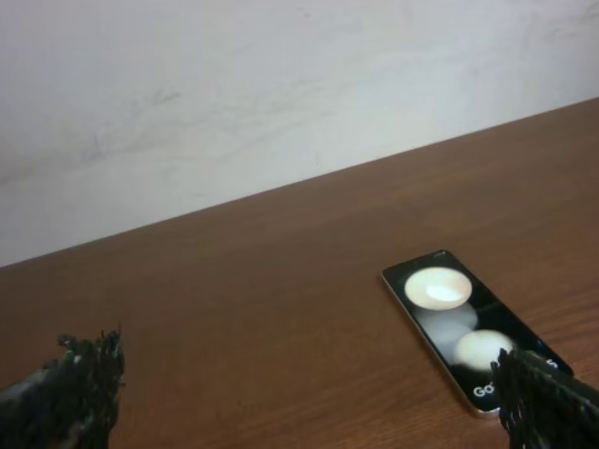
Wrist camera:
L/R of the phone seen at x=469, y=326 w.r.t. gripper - right
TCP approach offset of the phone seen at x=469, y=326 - 0.17 meters
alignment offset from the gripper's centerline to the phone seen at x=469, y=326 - 0.12 meters right, 0.13 meters down
